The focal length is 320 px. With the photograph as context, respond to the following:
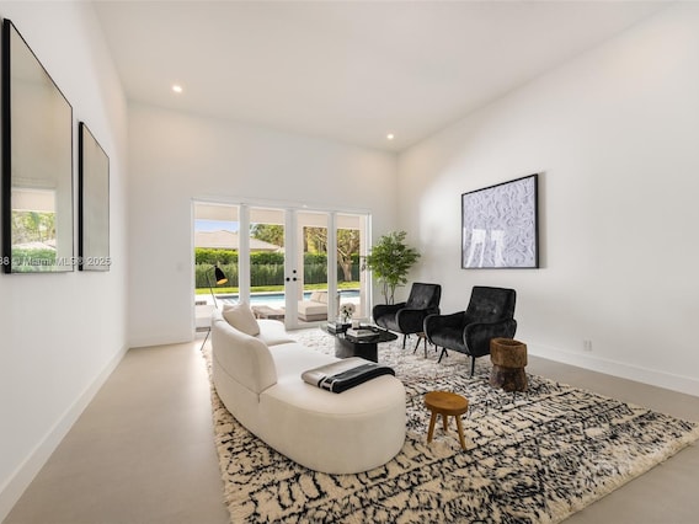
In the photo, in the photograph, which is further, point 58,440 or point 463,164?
point 463,164

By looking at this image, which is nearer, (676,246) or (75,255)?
(75,255)

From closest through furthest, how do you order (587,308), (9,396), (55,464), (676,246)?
(9,396) → (55,464) → (676,246) → (587,308)

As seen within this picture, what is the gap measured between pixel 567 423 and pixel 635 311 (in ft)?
5.81

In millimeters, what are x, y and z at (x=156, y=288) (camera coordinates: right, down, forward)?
(-2898, 398, 4864)

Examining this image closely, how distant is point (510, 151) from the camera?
14.9 feet

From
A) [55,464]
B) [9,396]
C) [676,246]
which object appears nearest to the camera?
[9,396]

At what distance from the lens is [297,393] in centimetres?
196

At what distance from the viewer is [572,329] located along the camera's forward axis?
12.6ft

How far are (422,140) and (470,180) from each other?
1582mm

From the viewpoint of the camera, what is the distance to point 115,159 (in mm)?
3914

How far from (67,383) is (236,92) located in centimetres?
393

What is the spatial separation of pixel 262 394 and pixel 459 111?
498 centimetres

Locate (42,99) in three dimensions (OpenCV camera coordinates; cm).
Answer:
(-184, -98, 193)

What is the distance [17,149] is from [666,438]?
13.8ft

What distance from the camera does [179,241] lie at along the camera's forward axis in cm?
503

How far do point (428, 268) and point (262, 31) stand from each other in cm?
433

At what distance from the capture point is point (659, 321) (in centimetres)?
318

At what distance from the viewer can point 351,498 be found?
1.61 metres

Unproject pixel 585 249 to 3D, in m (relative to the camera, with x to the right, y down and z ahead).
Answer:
(2.70, -0.15, 3.74)

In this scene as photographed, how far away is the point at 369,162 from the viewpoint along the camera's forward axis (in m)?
6.65

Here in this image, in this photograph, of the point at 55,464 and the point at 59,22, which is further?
the point at 59,22

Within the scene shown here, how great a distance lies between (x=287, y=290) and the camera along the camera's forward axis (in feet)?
19.4
